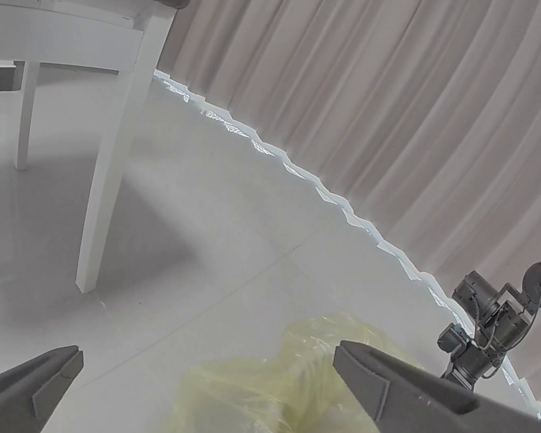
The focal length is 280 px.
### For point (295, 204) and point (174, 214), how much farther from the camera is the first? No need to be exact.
Approximately 45 centimeters

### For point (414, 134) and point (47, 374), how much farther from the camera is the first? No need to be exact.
Approximately 109 centimeters

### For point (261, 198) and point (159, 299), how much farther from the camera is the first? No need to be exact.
Approximately 54 centimeters

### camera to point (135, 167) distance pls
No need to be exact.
Approximately 73 centimeters

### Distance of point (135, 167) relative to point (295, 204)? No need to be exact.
Approximately 63 centimeters

